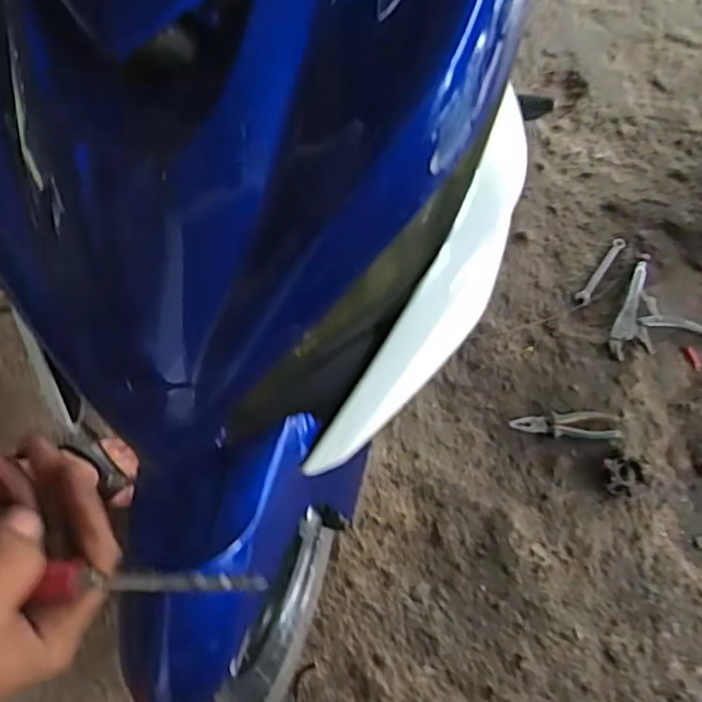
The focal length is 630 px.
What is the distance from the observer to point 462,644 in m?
0.92

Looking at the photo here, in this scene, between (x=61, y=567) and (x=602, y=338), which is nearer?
(x=61, y=567)

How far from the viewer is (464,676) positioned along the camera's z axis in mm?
904

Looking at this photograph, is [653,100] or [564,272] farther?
[653,100]

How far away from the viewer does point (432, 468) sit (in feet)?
3.34

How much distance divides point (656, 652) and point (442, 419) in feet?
1.48

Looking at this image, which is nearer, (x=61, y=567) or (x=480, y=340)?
(x=61, y=567)

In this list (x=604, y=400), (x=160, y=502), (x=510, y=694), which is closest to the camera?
(x=160, y=502)

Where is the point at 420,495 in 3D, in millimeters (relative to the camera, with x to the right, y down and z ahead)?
(111, 231, 1005)

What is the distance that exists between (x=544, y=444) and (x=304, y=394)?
70.8 cm

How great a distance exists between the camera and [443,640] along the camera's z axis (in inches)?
36.43

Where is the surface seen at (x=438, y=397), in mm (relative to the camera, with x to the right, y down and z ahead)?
(149, 80, 1072)

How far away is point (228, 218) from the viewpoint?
0.36 meters

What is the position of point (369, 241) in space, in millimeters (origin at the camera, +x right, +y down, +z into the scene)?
(10, -58, 336)

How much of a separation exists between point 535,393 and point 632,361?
0.17 meters

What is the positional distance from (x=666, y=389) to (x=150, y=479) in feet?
2.90

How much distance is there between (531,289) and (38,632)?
99.5 centimetres

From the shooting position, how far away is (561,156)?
124.1 centimetres

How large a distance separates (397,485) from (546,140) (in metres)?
0.75

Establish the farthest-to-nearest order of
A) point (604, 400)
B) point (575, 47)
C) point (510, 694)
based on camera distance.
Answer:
point (575, 47) > point (604, 400) > point (510, 694)

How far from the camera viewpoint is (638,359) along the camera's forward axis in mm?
1068

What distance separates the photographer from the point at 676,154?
122.7cm

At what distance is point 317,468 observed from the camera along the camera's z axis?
1.376ft
